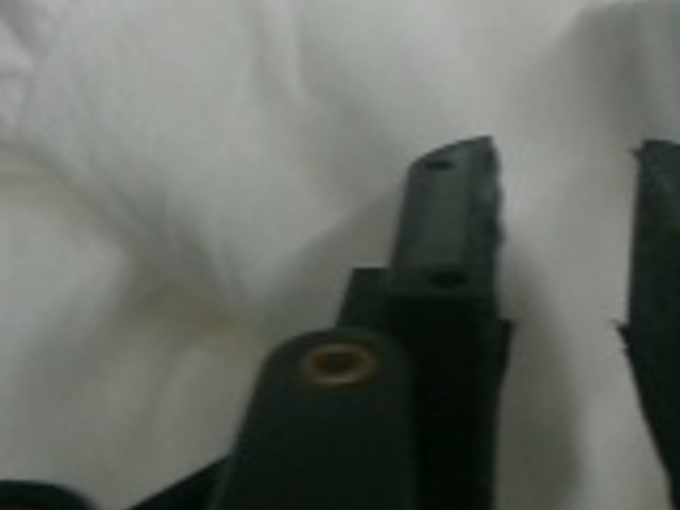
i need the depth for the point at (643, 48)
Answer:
That's 169 millimeters.
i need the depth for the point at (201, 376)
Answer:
That's 139 millimeters.
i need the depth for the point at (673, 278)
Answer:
That's 83 millimeters.
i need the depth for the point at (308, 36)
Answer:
That's 169 millimeters.
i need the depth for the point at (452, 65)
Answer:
That's 169 millimeters.
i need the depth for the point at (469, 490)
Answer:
That's 84 millimeters.
